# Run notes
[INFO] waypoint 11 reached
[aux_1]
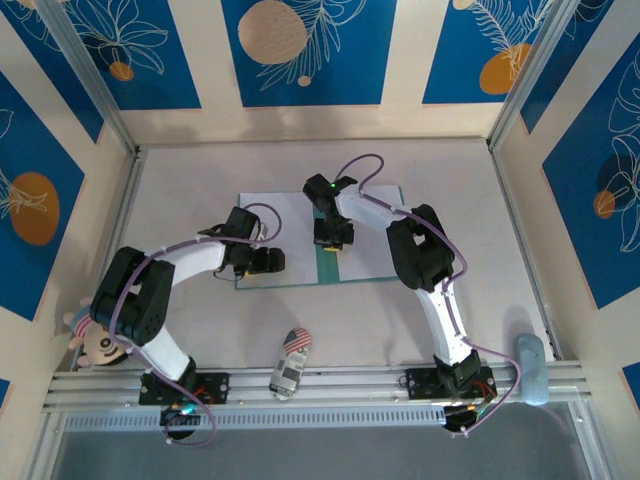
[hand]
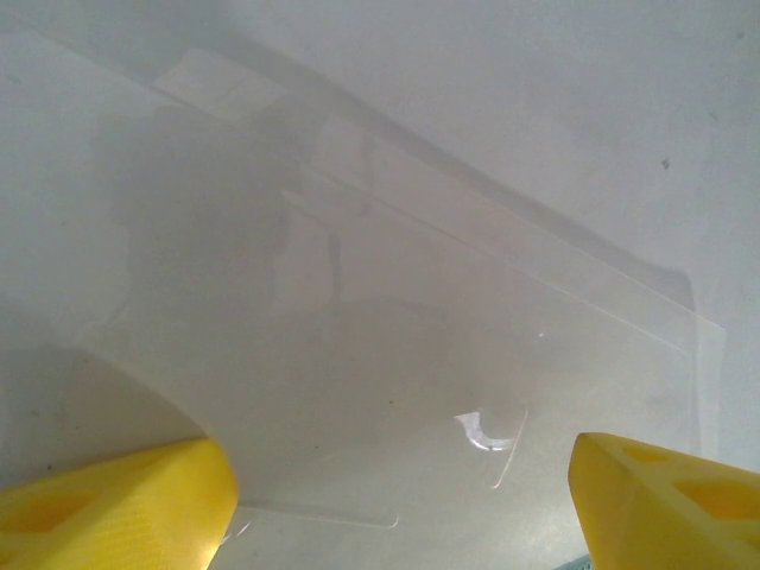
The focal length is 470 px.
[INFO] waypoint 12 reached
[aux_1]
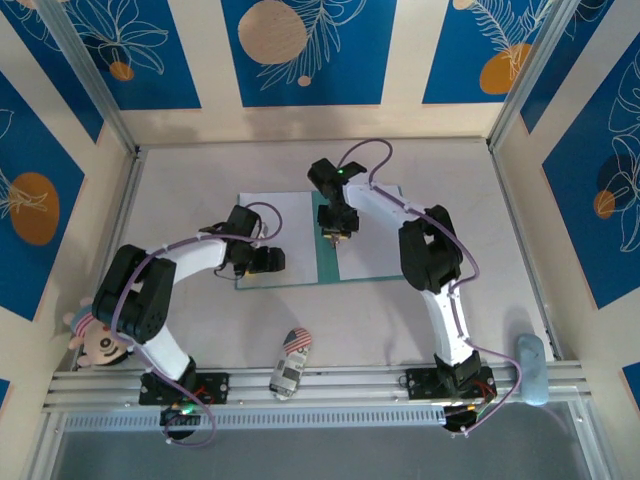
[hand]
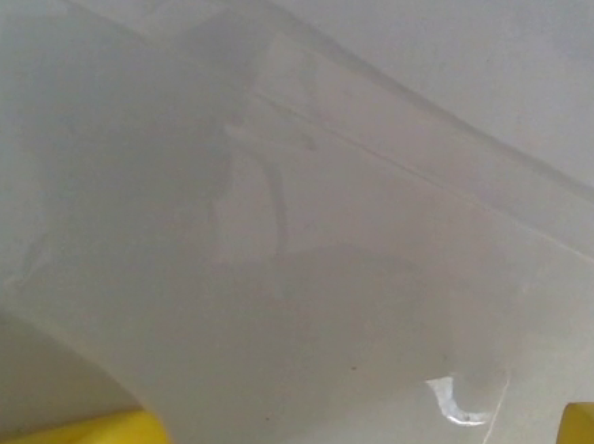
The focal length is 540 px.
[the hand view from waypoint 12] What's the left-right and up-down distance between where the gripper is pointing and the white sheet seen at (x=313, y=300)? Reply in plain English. Shift 0.006 meters left and 0.023 meters up.
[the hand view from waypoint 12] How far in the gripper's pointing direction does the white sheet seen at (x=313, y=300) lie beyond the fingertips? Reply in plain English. About 0.007 meters.
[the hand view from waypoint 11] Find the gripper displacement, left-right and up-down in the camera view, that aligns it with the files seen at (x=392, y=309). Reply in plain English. Just 0.001 meters right and 0.027 meters up.
